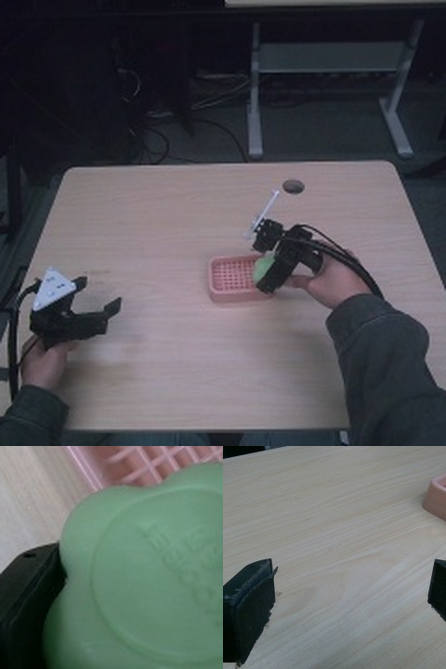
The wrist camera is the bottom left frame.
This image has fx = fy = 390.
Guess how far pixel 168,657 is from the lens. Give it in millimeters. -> About 66 mm.
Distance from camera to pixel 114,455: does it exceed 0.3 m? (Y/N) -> N.
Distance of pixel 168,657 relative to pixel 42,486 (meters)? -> Around 0.125 m.
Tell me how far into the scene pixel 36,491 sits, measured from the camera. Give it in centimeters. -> The camera is 17.4 cm from pixel 36,491.
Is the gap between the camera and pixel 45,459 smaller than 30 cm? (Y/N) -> Y.
